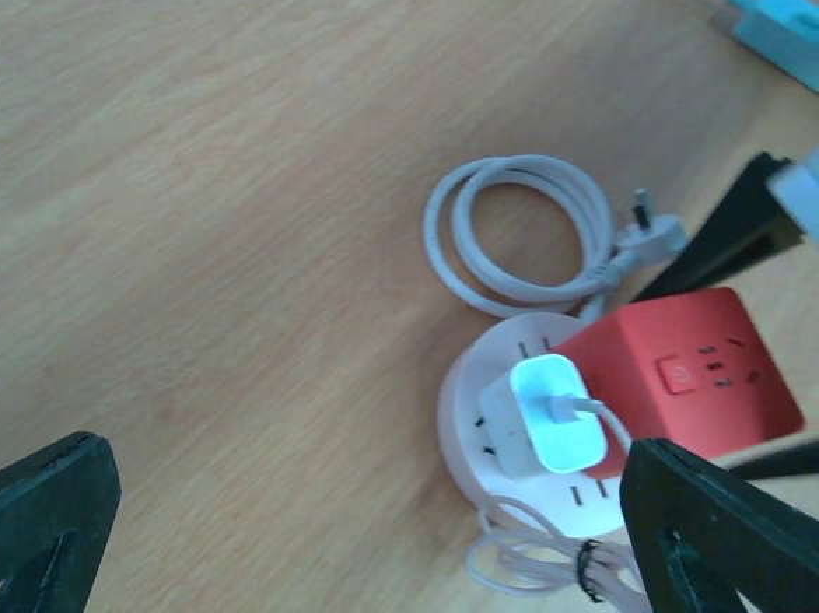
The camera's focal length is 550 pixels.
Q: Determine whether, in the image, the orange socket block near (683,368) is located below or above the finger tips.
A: Above
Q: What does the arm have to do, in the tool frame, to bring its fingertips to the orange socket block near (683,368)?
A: Right 11.3 centimetres, then down 4.5 centimetres, then forward 9.3 centimetres
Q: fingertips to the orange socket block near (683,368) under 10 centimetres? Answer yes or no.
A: No
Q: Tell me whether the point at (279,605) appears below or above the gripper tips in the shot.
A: Below
